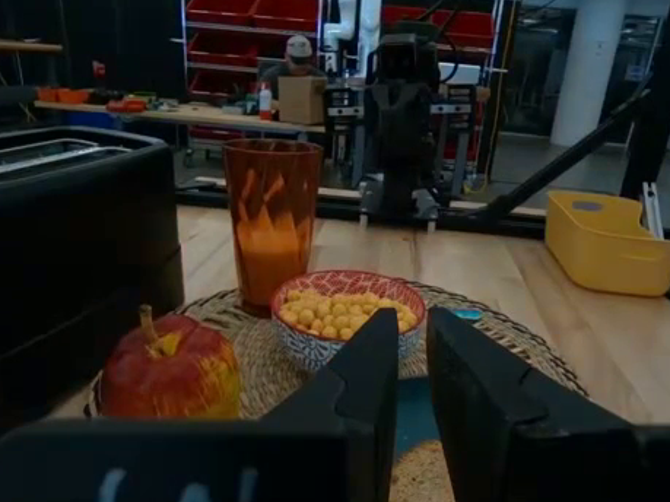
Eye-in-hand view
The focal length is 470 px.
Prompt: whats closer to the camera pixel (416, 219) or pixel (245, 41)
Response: pixel (416, 219)

